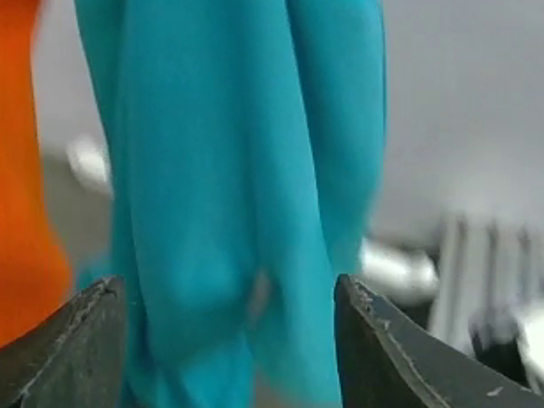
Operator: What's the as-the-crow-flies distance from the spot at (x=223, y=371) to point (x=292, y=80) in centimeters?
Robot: As the crow flies, the spot at (x=223, y=371) to point (x=292, y=80) is 25.8 centimeters.
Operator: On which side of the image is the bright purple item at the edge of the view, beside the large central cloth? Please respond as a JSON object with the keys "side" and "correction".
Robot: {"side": "left", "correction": "The item at the edge beside the central cloth is orange, not purple."}
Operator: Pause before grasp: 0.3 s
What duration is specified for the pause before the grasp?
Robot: 0.3 s
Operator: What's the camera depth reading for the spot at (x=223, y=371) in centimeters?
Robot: The spot at (x=223, y=371) has a depth from the camera of 46.6 centimeters.
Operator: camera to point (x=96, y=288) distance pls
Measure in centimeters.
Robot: Relative to the camera, point (x=96, y=288) sits at a depth of 13.5 centimeters.
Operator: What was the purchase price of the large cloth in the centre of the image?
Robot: The price of the cloth cannot be determined from the photo.
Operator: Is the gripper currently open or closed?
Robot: The gripper is open.
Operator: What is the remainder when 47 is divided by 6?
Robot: The remainder is 5.
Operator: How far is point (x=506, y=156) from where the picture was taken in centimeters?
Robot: Point (x=506, y=156) has a depth from the camera of 65.8 centimeters.
